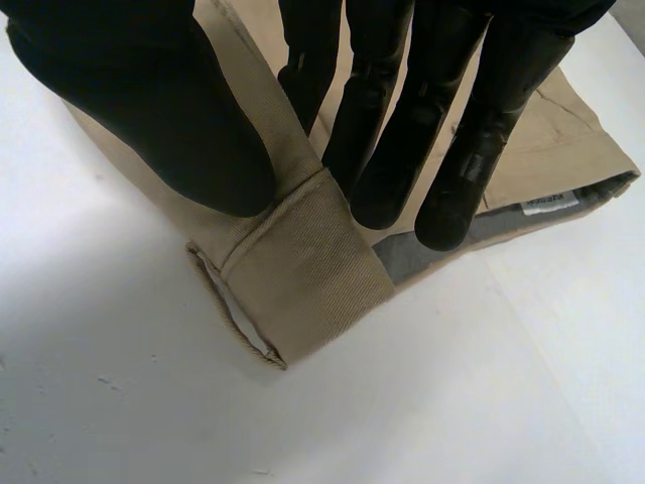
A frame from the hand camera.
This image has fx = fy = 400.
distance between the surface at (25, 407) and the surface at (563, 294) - 0.29 meters
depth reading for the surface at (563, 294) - 0.26 meters
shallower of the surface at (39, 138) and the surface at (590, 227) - the surface at (39, 138)
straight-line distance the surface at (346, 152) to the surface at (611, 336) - 0.24 meters
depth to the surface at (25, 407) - 0.12 meters
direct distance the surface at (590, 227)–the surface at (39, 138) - 0.36 meters
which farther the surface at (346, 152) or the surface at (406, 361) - the surface at (406, 361)
